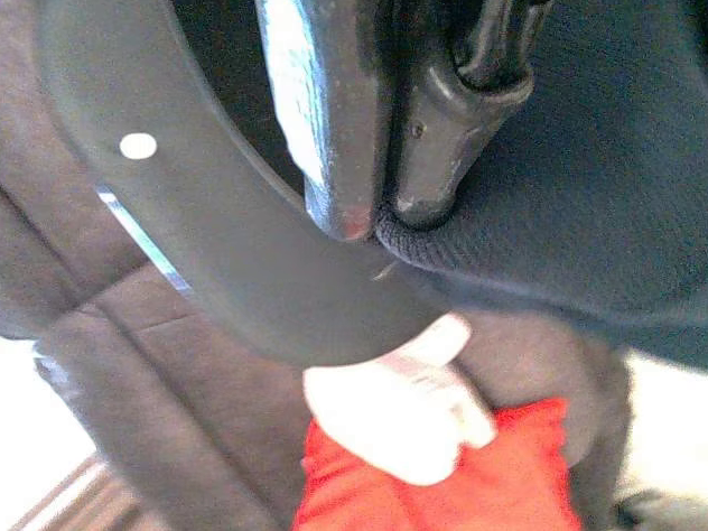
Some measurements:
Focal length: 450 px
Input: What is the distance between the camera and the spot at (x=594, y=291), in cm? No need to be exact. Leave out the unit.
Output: 9
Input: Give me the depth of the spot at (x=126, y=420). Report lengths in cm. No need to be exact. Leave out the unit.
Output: 89
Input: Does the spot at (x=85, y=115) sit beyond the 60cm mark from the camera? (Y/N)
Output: N
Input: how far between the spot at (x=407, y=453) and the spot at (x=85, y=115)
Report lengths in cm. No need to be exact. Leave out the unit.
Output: 55
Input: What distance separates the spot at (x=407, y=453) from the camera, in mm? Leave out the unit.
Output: 625
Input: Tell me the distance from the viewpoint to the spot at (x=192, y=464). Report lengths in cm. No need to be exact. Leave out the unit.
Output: 93
